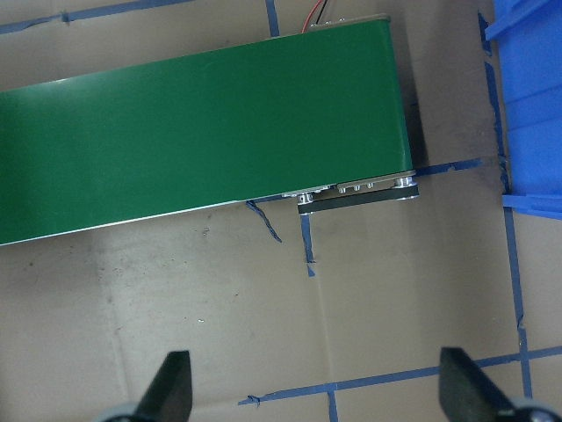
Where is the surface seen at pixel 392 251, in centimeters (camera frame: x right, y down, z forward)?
(13.1, 4.8, 48.5)

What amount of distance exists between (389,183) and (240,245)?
7.37 inches

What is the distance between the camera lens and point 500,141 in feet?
1.559

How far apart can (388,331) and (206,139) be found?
30.9 cm

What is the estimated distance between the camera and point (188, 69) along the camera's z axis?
0.402 meters

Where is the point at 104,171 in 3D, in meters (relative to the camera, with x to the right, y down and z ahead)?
(-0.180, -0.039, 0.411)

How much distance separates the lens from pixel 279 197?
0.479 metres

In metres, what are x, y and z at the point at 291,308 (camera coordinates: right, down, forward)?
(0.010, 0.116, 0.490)

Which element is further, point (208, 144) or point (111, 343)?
point (111, 343)

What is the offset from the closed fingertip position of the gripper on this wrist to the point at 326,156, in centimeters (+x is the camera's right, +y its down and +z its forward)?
(3.1, -11.1, 24.7)

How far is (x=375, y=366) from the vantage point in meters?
0.495

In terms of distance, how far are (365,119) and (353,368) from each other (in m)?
0.296

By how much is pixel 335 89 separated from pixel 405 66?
0.119 m

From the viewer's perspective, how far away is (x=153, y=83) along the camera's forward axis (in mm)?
404

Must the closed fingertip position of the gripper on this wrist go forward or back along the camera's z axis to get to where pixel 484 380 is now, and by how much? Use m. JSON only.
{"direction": "back", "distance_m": 0.040}

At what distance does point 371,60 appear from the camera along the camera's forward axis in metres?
0.402

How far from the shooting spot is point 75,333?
1.618 ft

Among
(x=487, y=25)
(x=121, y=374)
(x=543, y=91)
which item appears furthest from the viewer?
(x=121, y=374)

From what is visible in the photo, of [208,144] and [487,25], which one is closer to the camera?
[208,144]

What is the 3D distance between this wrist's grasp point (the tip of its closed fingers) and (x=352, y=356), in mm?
361

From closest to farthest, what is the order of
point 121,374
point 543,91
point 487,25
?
point 543,91 < point 487,25 < point 121,374

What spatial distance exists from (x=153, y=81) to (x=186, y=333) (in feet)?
0.952

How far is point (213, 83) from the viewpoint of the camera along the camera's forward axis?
0.404 metres

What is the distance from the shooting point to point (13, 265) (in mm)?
487

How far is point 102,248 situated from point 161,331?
0.398 ft

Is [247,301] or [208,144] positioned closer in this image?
[208,144]

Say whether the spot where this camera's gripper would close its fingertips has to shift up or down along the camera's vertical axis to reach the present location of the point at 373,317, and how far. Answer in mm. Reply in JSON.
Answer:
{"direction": "down", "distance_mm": 71}
